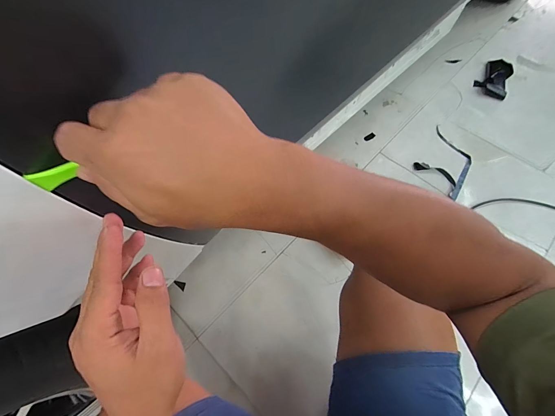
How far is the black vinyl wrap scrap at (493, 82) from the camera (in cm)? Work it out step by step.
Edge pixels: (503, 59), (486, 95)
Real size: about 17.4 cm
Size in the image = sqrt((503 - 486)^2 + (95 - 59)^2) = 40 px
Focal length: about 280 px
Depth = focal length * real size / size in the image = 280 * 17.4 / 40 = 121.8 cm
